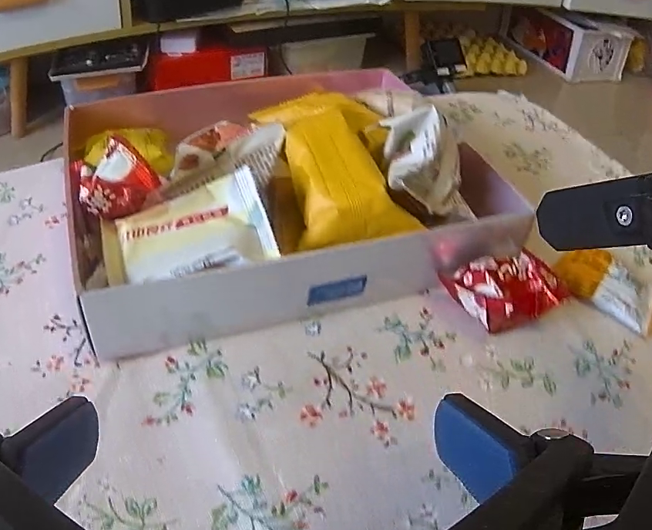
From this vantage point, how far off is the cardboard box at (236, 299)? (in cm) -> 27.3 centimeters
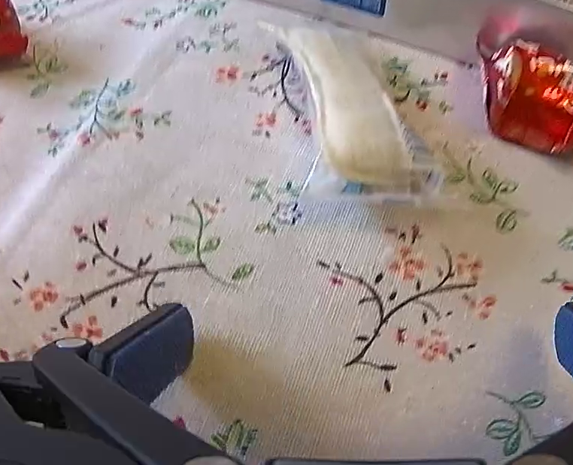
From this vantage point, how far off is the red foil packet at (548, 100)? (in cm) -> 18.9 centimeters
